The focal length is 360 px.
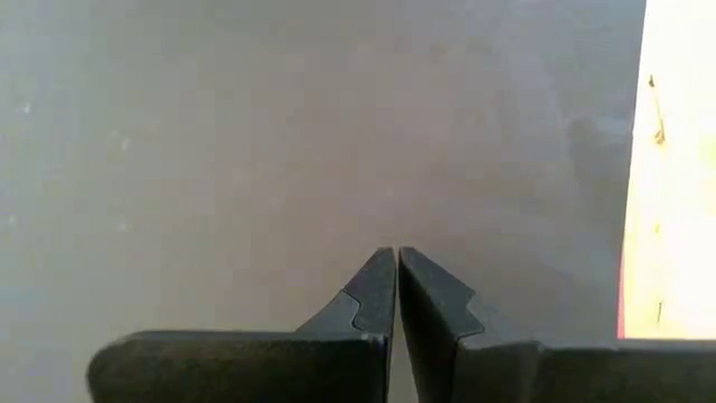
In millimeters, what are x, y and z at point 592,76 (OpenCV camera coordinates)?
(76, -43, 119)

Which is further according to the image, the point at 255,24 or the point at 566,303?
the point at 255,24

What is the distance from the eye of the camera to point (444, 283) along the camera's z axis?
0.262ft

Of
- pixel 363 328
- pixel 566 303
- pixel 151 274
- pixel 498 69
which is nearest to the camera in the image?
pixel 363 328

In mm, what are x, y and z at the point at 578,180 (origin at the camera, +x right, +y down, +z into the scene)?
(69, -8, 114)

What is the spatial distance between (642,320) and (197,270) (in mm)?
153

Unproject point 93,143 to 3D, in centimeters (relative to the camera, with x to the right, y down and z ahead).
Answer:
(-13.4, -3.1, 17.9)

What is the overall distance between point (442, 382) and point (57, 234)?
0.640 ft

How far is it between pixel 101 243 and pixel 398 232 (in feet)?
0.454

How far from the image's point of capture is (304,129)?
14.5 centimetres

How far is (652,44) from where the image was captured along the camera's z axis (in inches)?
4.54

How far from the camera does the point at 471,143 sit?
0.125 metres

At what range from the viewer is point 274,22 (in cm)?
16.1

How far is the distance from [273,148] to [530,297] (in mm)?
108

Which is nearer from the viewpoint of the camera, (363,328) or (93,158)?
(363,328)

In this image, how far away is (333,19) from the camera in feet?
0.499

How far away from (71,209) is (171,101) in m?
0.073

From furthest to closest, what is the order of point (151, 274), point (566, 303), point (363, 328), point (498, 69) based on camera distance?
1. point (151, 274)
2. point (498, 69)
3. point (566, 303)
4. point (363, 328)

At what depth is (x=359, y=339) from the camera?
0.035 m

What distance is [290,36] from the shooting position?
15.7 cm

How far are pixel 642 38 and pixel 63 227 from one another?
0.252 meters

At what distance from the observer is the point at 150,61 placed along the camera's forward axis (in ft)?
0.587

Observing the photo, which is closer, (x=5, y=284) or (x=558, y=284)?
(x=558, y=284)
